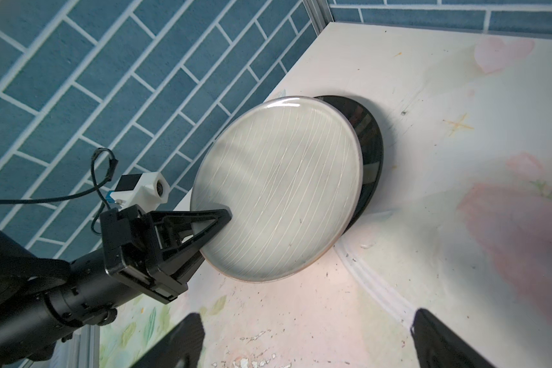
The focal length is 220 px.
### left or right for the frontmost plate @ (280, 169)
Left

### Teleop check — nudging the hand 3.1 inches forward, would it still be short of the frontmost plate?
Yes

